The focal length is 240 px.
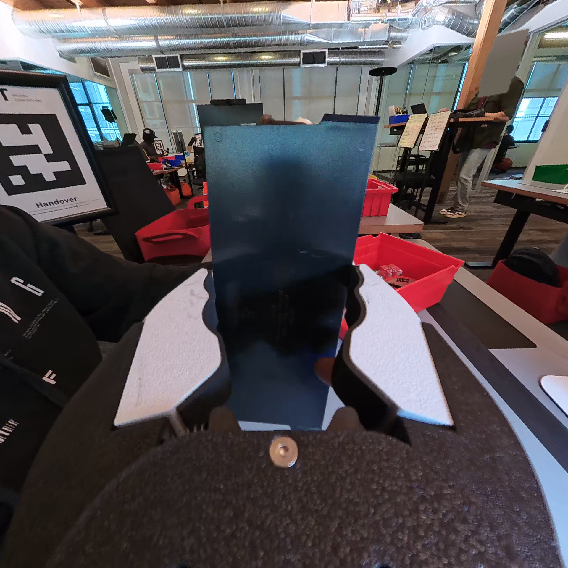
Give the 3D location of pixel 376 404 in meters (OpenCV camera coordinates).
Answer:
(0.025, 0.033, 0.064)

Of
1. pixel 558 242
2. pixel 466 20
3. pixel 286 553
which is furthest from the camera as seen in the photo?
pixel 466 20

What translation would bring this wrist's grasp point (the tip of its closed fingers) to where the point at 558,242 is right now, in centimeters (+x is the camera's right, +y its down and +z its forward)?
(304.7, -45.6, 250.0)

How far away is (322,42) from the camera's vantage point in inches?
184.79

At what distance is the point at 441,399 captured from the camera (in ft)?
0.206

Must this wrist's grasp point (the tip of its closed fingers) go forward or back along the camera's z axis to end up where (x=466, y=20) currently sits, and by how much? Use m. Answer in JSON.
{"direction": "forward", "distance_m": 3.610}

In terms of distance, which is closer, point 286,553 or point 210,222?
point 286,553

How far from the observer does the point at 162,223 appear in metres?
1.067

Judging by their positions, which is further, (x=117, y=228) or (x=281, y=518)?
(x=117, y=228)

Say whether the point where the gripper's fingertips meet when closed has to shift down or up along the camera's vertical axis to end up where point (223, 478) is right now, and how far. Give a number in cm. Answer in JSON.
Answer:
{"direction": "down", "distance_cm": 4.6}

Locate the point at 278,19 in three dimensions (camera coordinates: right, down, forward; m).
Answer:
(-0.096, -4.641, 4.175)

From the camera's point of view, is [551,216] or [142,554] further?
[551,216]

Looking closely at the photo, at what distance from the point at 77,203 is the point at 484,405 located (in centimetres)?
85.0

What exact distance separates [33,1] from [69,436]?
692.0 centimetres

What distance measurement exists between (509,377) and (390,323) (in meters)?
0.431

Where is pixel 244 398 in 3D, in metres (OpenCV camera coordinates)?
(-0.026, 0.075, 0.155)

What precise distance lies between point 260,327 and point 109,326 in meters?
0.373

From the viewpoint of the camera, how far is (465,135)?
109.22 inches

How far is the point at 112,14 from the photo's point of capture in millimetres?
3805

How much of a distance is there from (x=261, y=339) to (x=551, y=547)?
116 millimetres

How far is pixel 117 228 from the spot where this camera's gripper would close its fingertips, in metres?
1.010

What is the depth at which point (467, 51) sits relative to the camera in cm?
496.2

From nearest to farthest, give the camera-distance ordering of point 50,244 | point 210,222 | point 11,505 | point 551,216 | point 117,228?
1. point 210,222
2. point 11,505
3. point 50,244
4. point 117,228
5. point 551,216

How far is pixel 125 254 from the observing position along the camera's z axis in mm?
930

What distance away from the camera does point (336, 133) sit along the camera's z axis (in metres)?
0.098

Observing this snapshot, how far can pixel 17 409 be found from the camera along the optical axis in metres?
0.263
